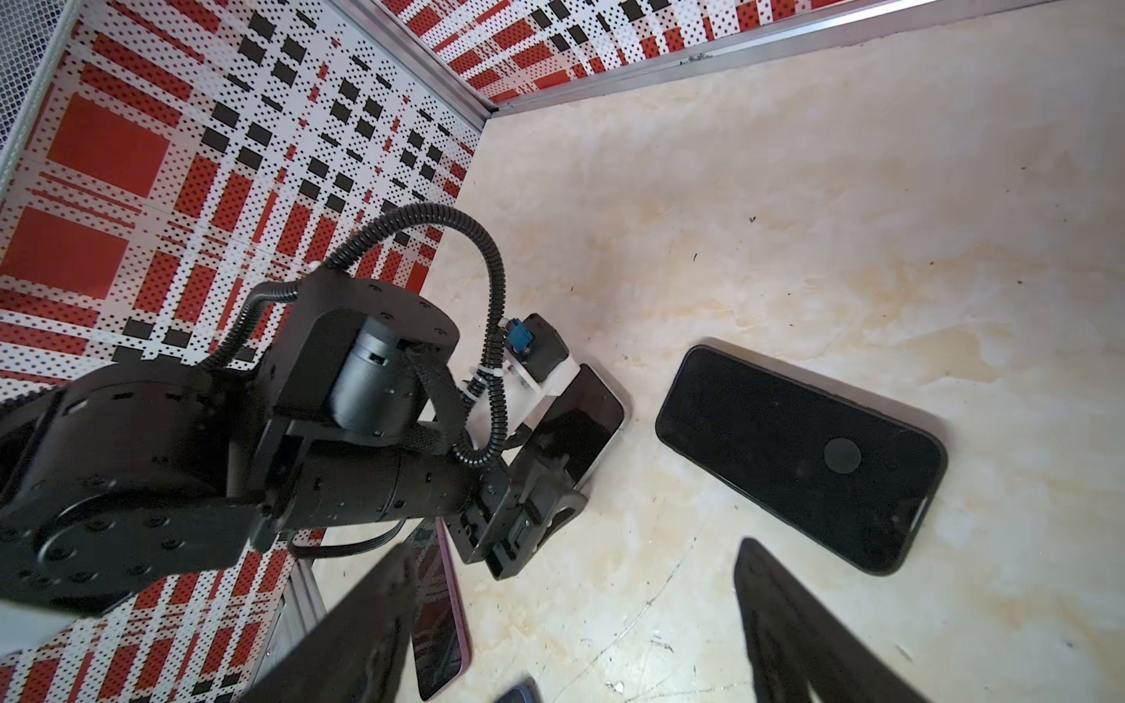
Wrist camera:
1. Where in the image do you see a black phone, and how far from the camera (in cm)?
[798, 457], 22.9 cm
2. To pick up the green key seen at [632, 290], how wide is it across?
green key not found
